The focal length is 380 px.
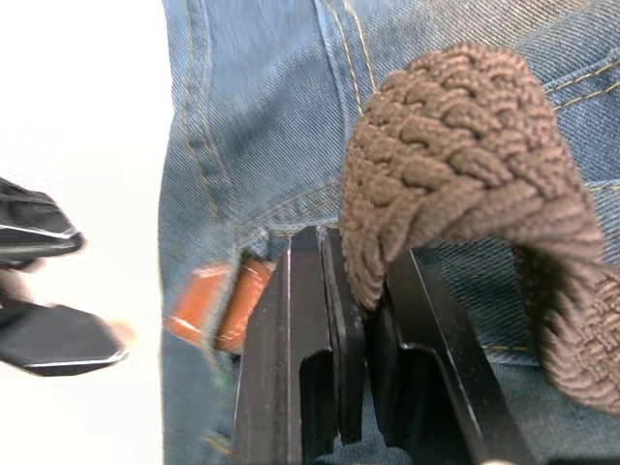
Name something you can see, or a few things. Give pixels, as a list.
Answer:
- braided belt (455, 183)

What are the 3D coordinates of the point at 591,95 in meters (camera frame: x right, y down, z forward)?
(0.068, -0.031, 0.090)

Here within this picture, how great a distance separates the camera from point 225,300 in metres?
0.104

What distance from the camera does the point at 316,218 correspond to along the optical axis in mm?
111

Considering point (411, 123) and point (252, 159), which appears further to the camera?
point (252, 159)

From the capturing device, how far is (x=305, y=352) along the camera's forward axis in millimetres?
55

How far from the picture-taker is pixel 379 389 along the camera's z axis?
64mm

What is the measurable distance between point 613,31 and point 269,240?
0.332 ft

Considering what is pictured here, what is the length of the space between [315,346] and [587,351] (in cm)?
5.5

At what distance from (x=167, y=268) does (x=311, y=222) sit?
0.061 meters

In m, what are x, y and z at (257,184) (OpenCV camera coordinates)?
(-0.016, -0.014, 0.123)

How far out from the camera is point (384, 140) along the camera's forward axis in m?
0.063

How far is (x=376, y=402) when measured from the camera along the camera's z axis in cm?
6.6

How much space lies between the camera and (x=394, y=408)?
6.2cm

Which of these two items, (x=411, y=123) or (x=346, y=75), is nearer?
(x=411, y=123)

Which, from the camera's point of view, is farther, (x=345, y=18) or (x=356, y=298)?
(x=345, y=18)

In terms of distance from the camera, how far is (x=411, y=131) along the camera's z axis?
60mm

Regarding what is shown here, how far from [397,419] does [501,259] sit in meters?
0.045
